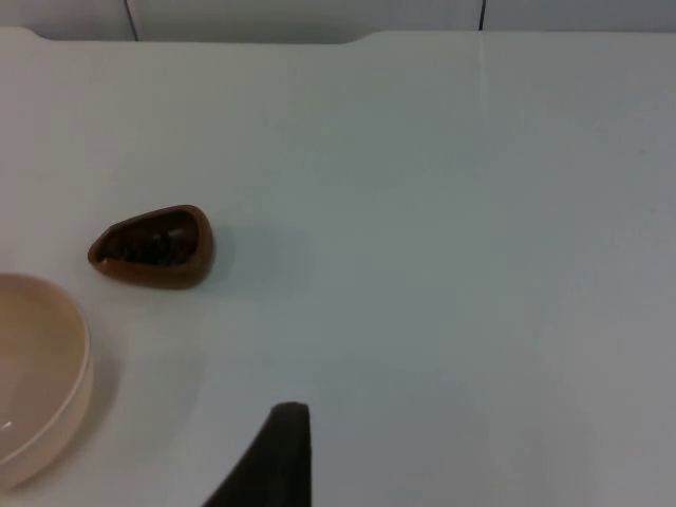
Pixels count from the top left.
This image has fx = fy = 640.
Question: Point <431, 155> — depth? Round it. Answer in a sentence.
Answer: The z-distance from the camera to point <431, 155> is 59 centimetres.

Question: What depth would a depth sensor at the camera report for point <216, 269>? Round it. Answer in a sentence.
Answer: Measured from the camera, point <216, 269> is 51 centimetres away.

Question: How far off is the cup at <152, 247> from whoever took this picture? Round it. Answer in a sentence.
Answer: In camera coordinates, the cup at <152, 247> has a depth of 50 centimetres.

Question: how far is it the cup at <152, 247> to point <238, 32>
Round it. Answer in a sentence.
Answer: The real-world distance between the cup at <152, 247> and point <238, 32> is approximately 36 centimetres.

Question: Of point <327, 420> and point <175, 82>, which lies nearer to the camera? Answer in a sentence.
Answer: In the depth comparison of point <327, 420> and point <175, 82>, the closer one is point <327, 420>.

